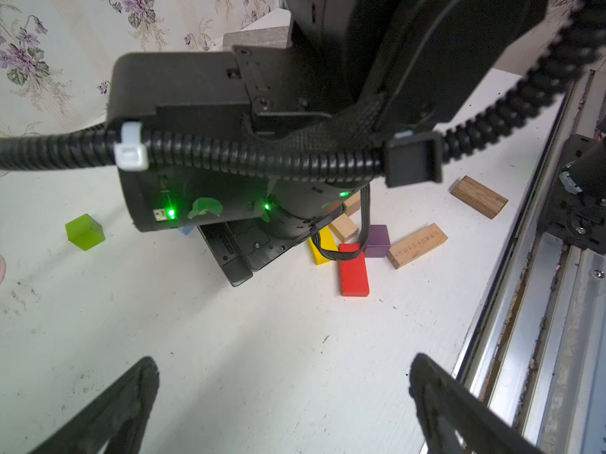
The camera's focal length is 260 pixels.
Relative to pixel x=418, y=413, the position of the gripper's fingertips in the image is higher.
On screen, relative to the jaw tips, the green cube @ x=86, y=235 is higher.
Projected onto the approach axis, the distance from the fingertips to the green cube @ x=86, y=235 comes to 24cm.
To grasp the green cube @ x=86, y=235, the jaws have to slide left.
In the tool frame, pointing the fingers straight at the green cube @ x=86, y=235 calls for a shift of 27cm left and 8cm down.
